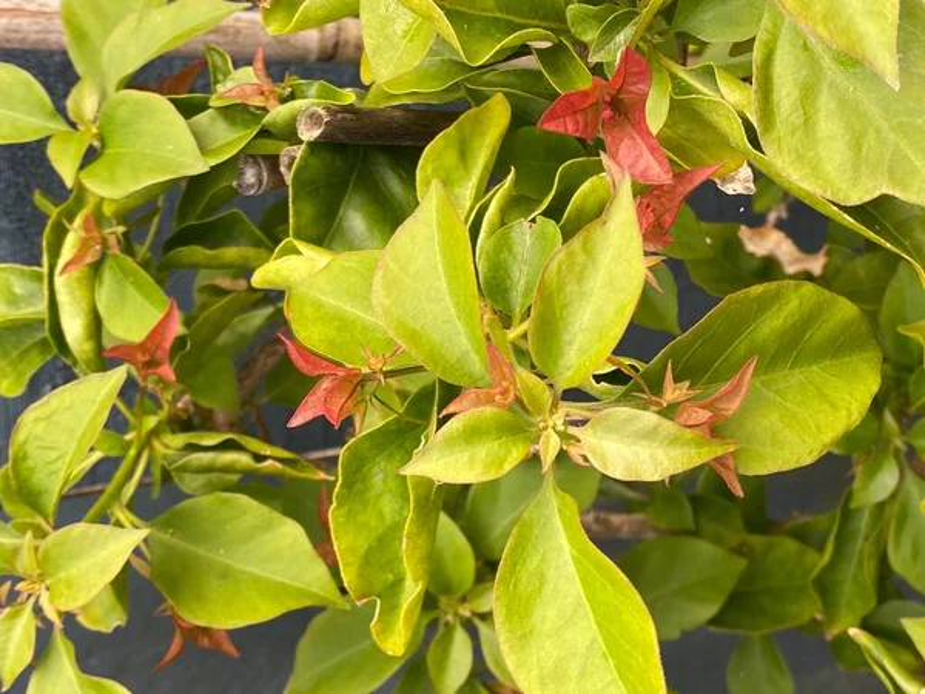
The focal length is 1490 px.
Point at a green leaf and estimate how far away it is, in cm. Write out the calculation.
Position in the image: (785, 372)
Opposite edges: (662, 353), (877, 384)
Apparent size = sqrt((877 - 662)^2 + (384 - 353)^2) = 217 px
Real size: about 8.0 cm
Depth = focal length * real size / apparent size = 1490 * 8.0 / 217 = 54.9 cm
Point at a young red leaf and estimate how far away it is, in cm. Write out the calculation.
Position in the image: (615, 119)
Opposite edges: (588, 88), (669, 179)
Apparent size = sqrt((669 - 588)^2 + (179 - 88)^2) = 122 px
Real size: about 4.4 cm
Depth = focal length * real size / apparent size = 1490 * 4.4 / 122 = 53.7 cm
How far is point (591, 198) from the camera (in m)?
0.537
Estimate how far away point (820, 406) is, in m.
0.543
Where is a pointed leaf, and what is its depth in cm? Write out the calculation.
Position in the image: (586, 292)
Opposite edges: (552, 378), (629, 181)
Apparent size = sqrt((629 - 552)^2 + (378 - 181)^2) = 212 px
Real size: about 7.0 cm
Depth = focal length * real size / apparent size = 1490 * 7.0 / 212 = 49.2 cm
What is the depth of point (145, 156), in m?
0.635
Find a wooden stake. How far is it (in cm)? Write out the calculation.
Position in the image: (372, 125)
Opposite edges: (296, 125), (452, 124)
Apparent size = sqrt((452 - 296)^2 + (125 - 124)^2) = 156 px
Real size: about 6.5 cm
Depth = focal length * real size / apparent size = 1490 * 6.5 / 156 = 62.1 cm
